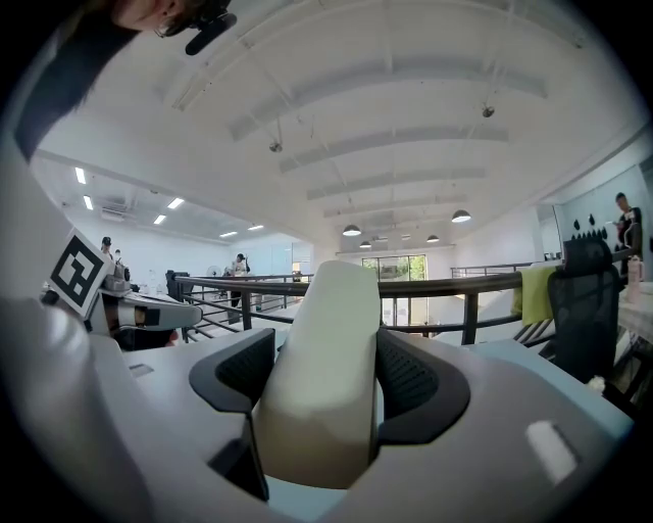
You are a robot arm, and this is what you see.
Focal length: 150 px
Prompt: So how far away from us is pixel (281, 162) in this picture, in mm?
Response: Approximately 3153 millimetres

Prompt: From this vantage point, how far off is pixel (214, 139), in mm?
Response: Approximately 1823 millimetres

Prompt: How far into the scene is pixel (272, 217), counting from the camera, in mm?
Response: Approximately 3361 millimetres

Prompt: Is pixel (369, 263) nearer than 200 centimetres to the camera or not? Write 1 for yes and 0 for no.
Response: 0

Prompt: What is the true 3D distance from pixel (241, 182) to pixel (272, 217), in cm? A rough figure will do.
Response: Approximately 106 centimetres

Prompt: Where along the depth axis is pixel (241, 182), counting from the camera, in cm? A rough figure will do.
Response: Approximately 248 centimetres

